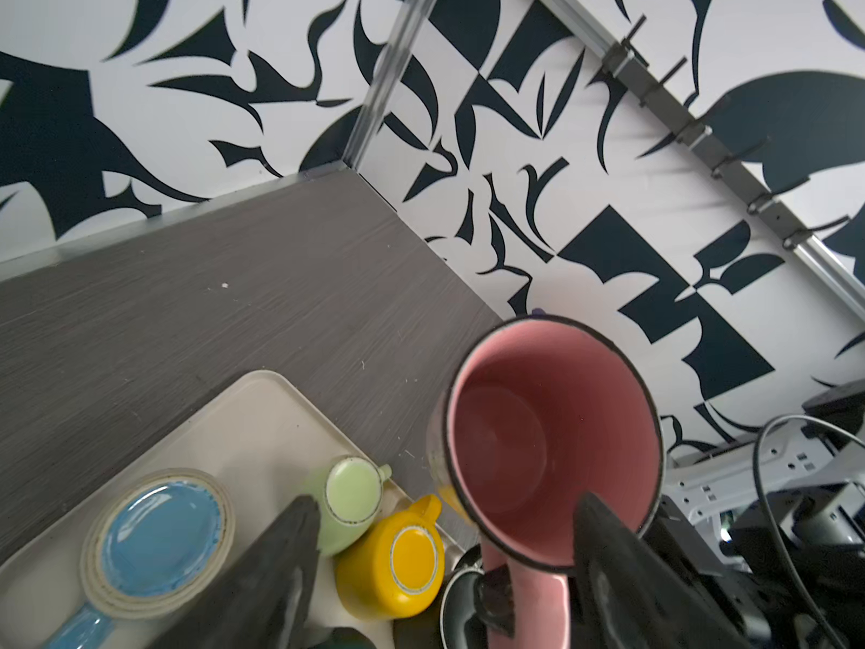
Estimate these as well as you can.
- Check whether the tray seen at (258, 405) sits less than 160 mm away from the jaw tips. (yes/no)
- No.
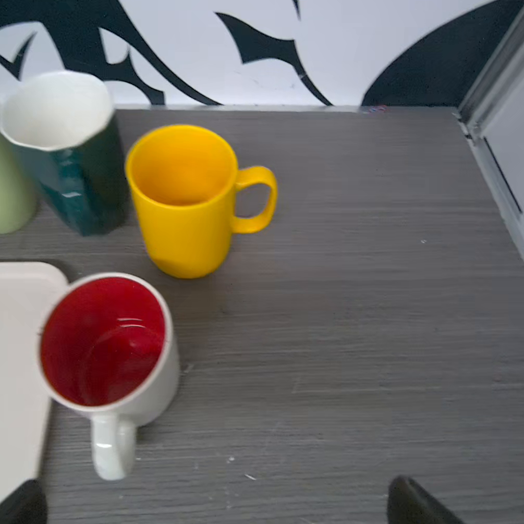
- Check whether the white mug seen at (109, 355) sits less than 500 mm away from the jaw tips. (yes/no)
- Yes.
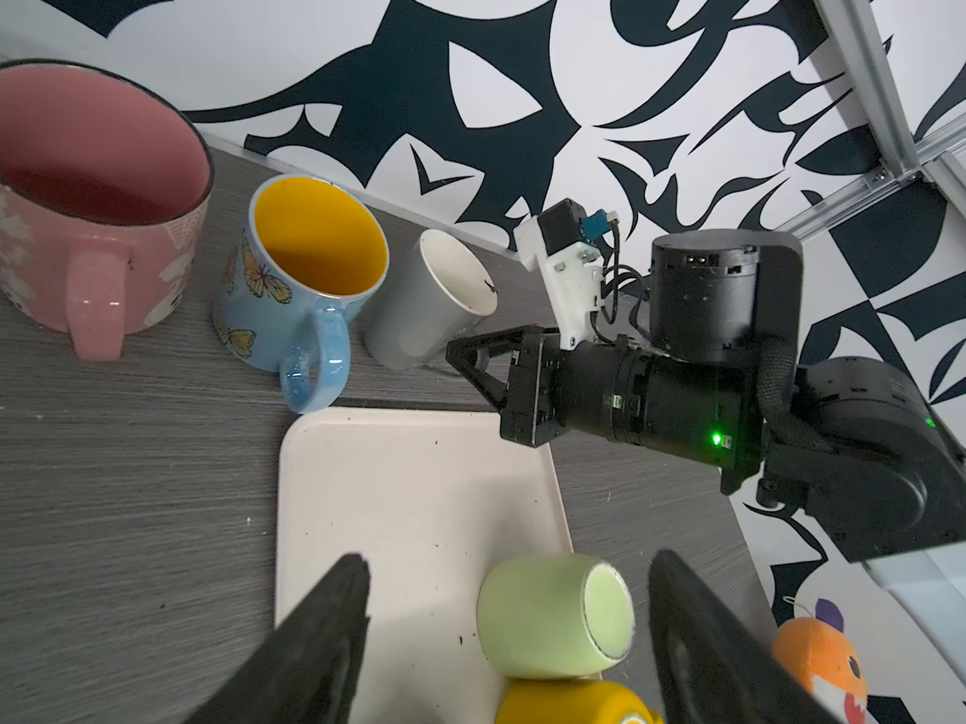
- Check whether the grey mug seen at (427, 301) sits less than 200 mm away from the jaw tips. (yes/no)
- No.
